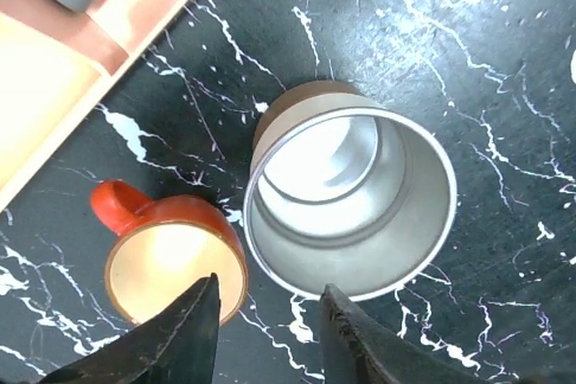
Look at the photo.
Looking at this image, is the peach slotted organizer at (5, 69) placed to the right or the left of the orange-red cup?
Left.

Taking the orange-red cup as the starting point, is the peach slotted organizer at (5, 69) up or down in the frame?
Up.

